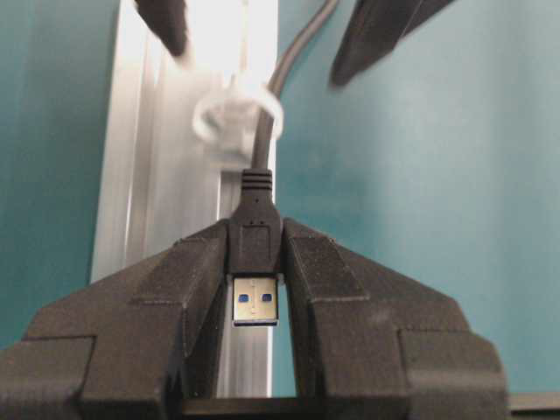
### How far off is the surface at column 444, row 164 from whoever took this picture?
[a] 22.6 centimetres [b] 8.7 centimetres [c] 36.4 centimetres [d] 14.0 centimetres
[a] 22.6 centimetres

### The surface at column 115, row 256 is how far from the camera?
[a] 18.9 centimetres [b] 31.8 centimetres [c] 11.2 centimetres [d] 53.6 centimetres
[a] 18.9 centimetres

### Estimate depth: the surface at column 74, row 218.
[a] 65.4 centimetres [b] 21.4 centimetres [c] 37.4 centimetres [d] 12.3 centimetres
[b] 21.4 centimetres

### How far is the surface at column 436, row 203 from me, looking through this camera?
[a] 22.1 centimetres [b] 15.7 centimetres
[a] 22.1 centimetres

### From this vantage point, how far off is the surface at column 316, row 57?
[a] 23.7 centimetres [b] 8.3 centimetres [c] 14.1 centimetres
[a] 23.7 centimetres

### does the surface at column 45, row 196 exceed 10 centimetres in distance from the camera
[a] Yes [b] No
[a] Yes

